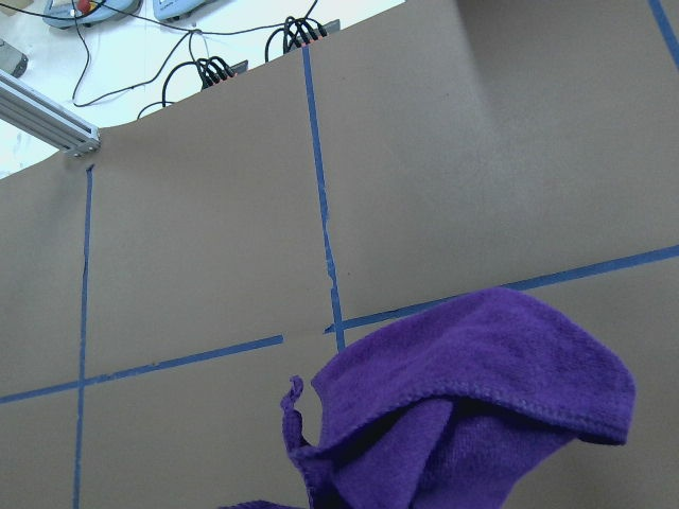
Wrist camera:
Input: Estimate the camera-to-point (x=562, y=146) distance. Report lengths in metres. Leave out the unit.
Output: 0.479
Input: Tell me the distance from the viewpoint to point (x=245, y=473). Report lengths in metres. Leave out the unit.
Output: 0.523
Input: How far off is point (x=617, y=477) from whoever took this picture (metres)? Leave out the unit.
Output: 0.401
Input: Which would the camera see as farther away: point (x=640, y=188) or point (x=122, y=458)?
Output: point (x=122, y=458)
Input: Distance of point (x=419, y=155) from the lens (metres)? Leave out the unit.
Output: 0.533
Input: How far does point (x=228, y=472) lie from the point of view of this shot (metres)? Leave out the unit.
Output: 0.530
